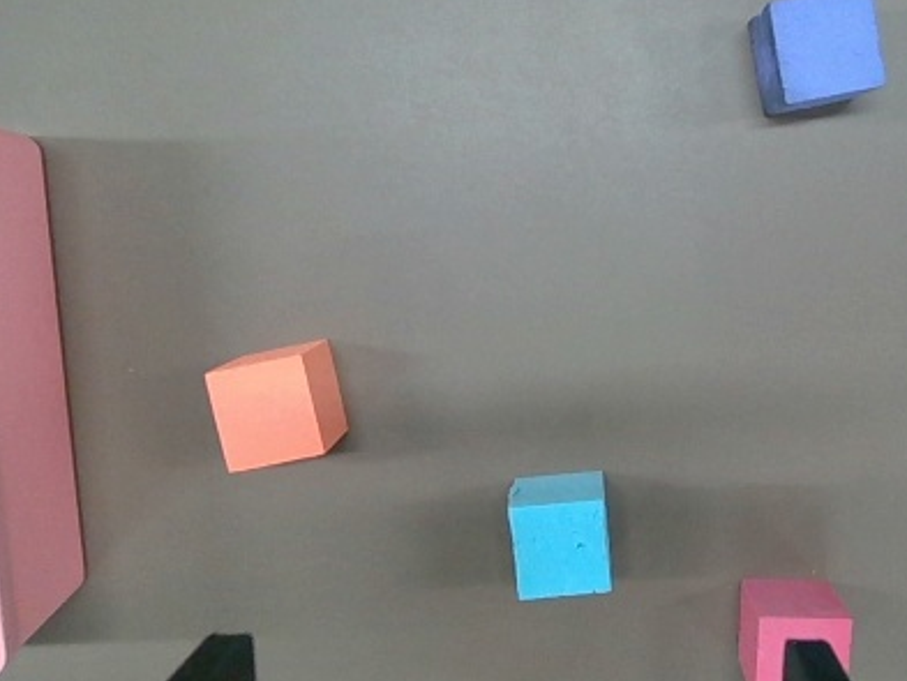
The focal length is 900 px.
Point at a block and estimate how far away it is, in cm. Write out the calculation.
Pixel: (278, 398)
Opposite edges: (216, 419), (340, 393)
Apparent size = √((340 - 216)² + (419 - 393)²) = 127 px
Physical size ≈ 7.6 cm
Depth = focal length · physical size / apparent size = 900 · 7.6 / 127 = 53.9 cm
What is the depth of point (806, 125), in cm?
57.0
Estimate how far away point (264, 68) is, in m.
0.56
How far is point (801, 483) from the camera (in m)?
0.60
